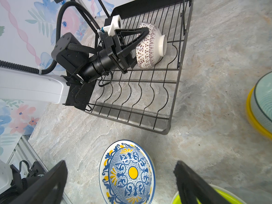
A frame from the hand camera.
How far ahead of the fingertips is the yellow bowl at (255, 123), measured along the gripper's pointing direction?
The yellow bowl at (255, 123): 0.088 meters.
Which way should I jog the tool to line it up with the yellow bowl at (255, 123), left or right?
Easy: right.
